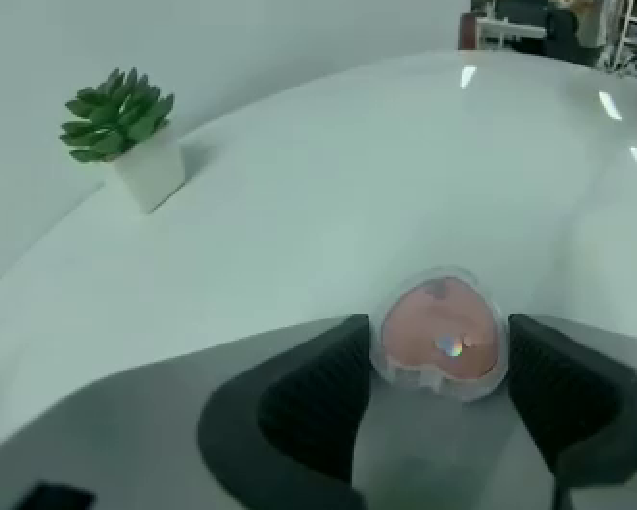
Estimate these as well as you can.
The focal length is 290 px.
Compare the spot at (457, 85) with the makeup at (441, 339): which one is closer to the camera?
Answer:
The makeup at (441, 339)
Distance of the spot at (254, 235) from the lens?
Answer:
About 17.2 cm
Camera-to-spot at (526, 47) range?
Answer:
About 206.5 cm
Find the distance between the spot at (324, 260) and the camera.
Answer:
About 15.0 cm
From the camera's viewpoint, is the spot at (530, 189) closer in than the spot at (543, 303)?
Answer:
No
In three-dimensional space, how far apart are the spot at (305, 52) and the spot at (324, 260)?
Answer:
About 35.6 cm
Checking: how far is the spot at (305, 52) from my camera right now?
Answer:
About 36.3 cm
